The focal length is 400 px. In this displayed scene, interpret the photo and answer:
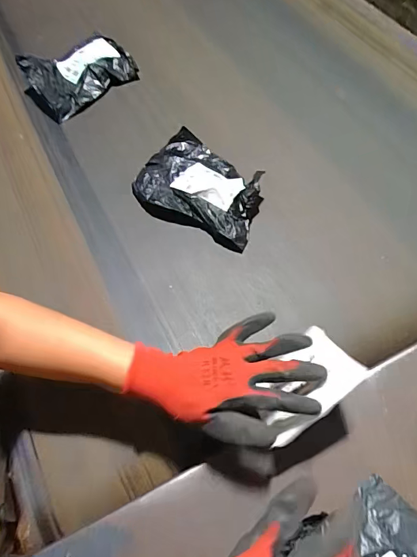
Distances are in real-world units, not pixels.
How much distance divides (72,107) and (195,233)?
38.6cm

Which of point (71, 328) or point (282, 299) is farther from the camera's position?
point (282, 299)

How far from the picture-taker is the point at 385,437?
0.460 meters

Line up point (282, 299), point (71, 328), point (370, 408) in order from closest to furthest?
1. point (71, 328)
2. point (370, 408)
3. point (282, 299)

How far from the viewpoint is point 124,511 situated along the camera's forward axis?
1.411 feet

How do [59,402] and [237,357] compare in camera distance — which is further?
[59,402]

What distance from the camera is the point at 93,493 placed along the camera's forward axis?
46.8 cm

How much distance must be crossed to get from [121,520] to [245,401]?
0.626 feet

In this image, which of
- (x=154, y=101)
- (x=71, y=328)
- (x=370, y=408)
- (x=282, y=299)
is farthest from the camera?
(x=154, y=101)

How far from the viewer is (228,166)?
0.692 metres

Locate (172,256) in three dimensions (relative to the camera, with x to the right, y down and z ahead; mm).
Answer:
(-56, -34, 614)

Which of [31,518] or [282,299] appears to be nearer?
[31,518]

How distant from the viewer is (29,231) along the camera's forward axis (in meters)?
0.655

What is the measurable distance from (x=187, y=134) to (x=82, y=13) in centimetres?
58.0

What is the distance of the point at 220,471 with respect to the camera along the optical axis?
0.445 meters

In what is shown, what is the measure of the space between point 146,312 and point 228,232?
17.6cm

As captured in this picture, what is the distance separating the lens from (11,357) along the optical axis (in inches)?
16.01

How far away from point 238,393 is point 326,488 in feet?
0.500

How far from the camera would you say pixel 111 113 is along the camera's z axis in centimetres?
77.9

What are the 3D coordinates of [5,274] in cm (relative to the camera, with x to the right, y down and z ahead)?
(-31.5, -0.6, 61.6)

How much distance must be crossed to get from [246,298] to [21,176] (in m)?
0.463

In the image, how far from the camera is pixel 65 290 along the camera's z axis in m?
0.596

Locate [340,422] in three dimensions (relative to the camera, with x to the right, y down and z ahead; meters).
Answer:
(0.155, 0.168, 0.464)
